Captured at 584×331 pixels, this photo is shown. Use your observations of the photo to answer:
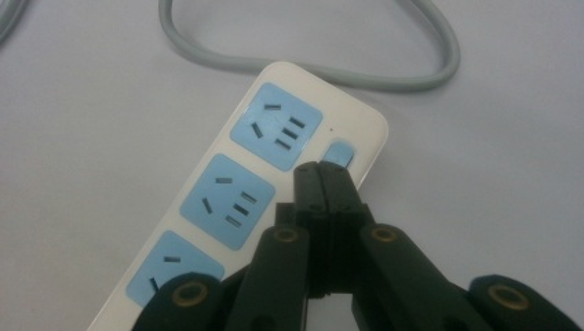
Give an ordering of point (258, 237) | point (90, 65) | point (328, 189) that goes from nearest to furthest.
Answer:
point (328, 189), point (258, 237), point (90, 65)

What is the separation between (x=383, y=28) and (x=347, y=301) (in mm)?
160

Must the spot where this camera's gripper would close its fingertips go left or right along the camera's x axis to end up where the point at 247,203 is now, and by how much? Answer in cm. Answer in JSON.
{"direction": "left", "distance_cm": 2.9}

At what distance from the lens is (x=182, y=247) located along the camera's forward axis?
13.5 centimetres

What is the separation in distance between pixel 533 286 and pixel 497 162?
66mm

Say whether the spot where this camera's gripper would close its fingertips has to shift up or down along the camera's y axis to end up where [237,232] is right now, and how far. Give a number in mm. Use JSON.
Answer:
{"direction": "down", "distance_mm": 24}

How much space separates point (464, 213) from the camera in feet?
0.531

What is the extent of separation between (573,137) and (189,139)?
0.218 metres

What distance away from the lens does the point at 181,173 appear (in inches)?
6.77

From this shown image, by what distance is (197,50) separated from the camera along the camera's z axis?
0.177 m

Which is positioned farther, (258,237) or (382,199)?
(382,199)

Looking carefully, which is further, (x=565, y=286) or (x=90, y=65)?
(x=90, y=65)

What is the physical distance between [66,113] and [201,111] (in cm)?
8.4

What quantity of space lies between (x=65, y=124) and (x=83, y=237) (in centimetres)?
6.9

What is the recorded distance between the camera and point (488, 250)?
0.519 feet

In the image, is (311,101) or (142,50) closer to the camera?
(311,101)

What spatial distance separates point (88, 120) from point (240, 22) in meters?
0.110

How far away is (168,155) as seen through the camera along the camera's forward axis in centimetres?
17.4

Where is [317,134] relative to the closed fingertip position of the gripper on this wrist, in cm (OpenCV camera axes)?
(0.4, -2.1, 3.0)

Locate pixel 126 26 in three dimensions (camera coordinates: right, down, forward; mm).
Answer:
(-106, -88, 190)

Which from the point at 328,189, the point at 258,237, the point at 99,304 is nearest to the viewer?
the point at 328,189

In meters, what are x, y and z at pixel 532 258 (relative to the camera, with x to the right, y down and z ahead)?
(0.127, 0.049, 0.157)

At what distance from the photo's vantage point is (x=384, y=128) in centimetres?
14.3

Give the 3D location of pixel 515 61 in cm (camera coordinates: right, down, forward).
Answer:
(13.3, -6.1, 17.6)

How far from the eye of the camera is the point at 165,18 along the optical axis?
0.560 ft

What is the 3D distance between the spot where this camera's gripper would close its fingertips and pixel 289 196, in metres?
0.028

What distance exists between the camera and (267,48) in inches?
7.23
